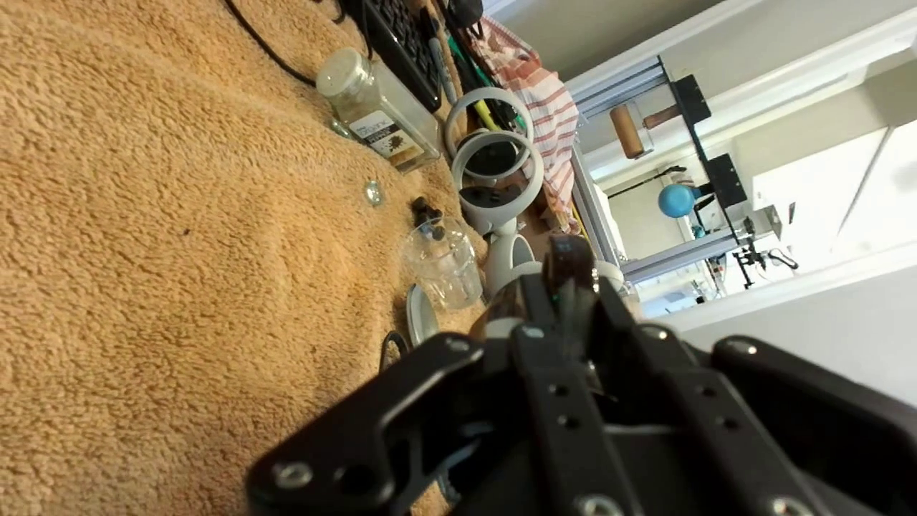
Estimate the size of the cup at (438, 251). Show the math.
Actual size ≈ 7.4 cm
Opposite edges: (424, 222), (466, 306)
Size in the image = √((466 - 424)² + (306 - 222)²) = 94 px
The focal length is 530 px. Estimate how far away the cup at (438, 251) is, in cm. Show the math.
Depth = focal length · actual size / size in the image = 530 · 7.4 / 94 = 41.7 cm
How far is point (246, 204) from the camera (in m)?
0.275
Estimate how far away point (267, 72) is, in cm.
33.1
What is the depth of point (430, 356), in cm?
11.6
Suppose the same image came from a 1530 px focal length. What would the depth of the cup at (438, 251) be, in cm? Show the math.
Depth = focal length · actual size / size in the image = 1530 · 7.4 / 94 = 120.4 cm
